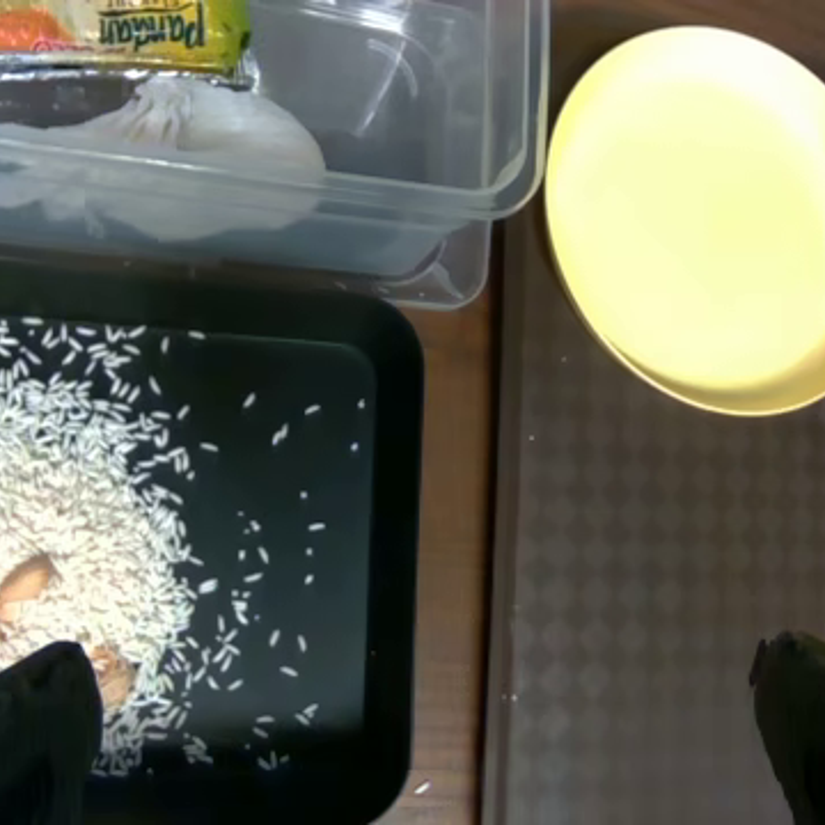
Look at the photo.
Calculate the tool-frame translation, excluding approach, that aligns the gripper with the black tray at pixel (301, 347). In gripper coordinates, pointing the fingers straight at the black tray at pixel (301, 347) calls for a shift of 4.9 centimetres left and 3.7 centimetres down.
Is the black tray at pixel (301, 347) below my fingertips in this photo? No.
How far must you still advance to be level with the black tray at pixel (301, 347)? For the fingertips to be even with the black tray at pixel (301, 347), the arm must advance 21.5 centimetres.
